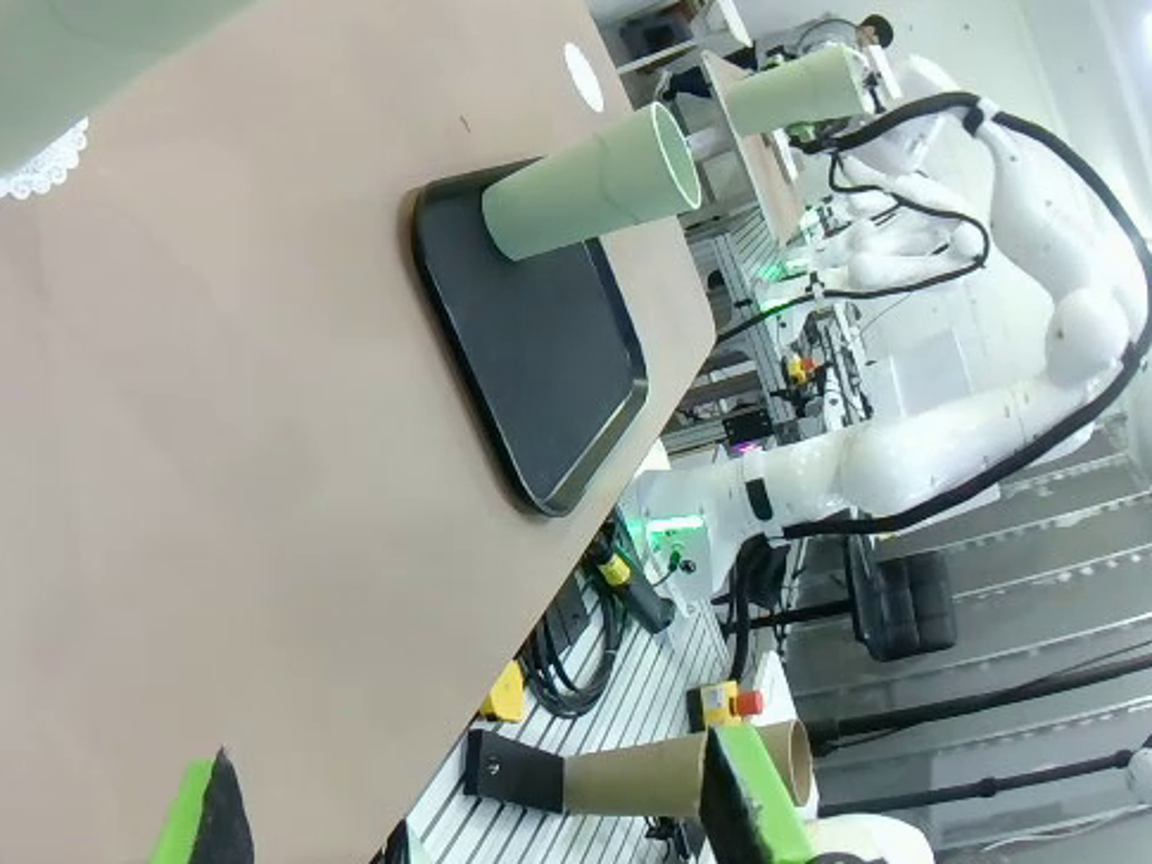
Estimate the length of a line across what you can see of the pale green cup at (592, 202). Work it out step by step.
Actual size ≈ 6.7 cm
Endpoints: (574, 148), (603, 233)
Size in pixels = √((603 − 574)² + (233 − 148)²) = 90 px
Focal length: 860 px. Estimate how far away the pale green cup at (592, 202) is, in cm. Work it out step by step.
Depth = focal length × actual size ÷ size in pixels = 860 × 6.7 ÷ 90 = 64.0 cm
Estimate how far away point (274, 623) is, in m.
0.39
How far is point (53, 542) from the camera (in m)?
0.30
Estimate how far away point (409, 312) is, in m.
0.55
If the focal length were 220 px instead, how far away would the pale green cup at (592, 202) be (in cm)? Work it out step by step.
Depth = focal length × actual size ÷ size in pixels = 220 × 6.7 ÷ 90 = 16.4 cm
